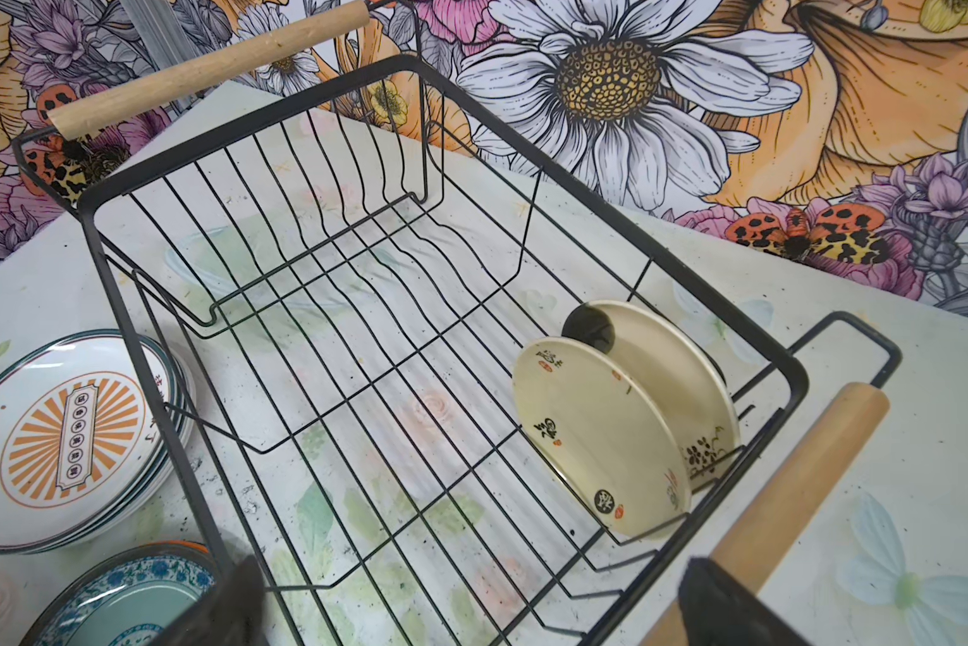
Euclidean distance to the gripper's fingertips: which is larger, that of the white plate @ (19, 490) or that of the blue-patterned plate @ (128, 598)? Name the object.
the white plate
Horizontally speaking, does the wooden handle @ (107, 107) need to move left or right to be in the middle of the image?
right
relative to the wooden handle, is the blue-patterned plate @ (128, 598) down or up in the photo
down
